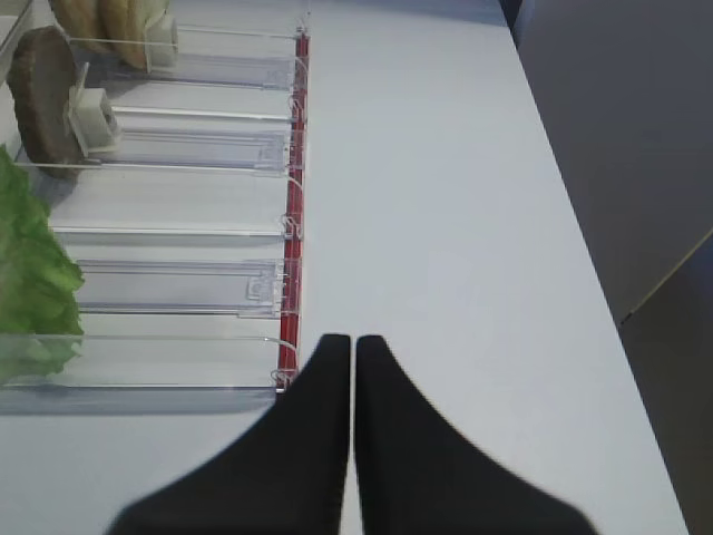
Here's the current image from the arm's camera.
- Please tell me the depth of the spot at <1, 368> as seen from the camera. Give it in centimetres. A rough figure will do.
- 29 centimetres
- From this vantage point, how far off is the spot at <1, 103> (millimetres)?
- 446 millimetres
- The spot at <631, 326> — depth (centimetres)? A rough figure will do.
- 103 centimetres
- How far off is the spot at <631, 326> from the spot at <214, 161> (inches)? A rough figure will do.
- 35 inches
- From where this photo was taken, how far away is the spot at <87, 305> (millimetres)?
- 348 millimetres
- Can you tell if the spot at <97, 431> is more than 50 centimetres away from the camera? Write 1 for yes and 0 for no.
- 0
